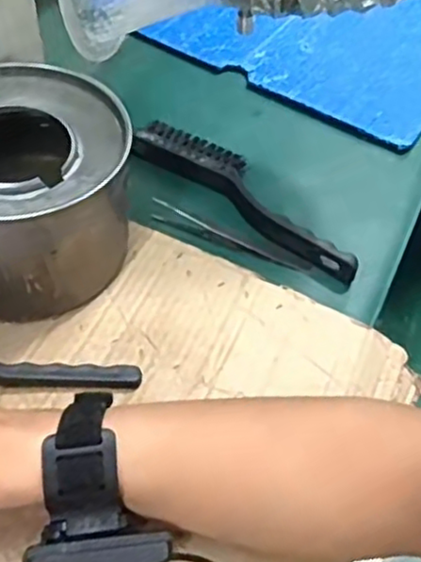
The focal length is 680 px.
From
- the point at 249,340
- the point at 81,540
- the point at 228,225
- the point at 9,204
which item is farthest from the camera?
the point at 228,225

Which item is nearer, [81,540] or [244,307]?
[81,540]

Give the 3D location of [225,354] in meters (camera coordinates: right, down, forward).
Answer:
(0.011, 0.047, 0.466)

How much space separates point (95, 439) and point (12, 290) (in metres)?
0.13

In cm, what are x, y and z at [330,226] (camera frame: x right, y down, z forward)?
(9.6, -4.4, 54.2)

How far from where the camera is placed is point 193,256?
509mm

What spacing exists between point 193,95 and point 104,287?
23.2 centimetres

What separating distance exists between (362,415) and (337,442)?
0.02 meters

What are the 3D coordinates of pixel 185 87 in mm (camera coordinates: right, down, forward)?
(-24, -184, 632)

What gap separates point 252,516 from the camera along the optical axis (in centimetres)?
36.5

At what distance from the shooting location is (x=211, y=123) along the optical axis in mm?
600

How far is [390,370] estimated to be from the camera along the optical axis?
0.48m

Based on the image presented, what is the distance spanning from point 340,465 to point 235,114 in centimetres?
36.0

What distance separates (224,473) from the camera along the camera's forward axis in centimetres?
35.8

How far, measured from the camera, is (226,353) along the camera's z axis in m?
0.47

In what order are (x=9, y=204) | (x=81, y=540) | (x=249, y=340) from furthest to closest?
(x=249, y=340) → (x=9, y=204) → (x=81, y=540)

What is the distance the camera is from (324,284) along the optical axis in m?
0.51

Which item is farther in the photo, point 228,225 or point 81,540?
point 228,225

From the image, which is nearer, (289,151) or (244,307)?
(244,307)

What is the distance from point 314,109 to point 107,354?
1.007 feet

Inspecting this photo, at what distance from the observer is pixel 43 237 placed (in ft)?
1.33

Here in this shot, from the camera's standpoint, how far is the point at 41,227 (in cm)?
39.8

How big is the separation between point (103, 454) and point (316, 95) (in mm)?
415
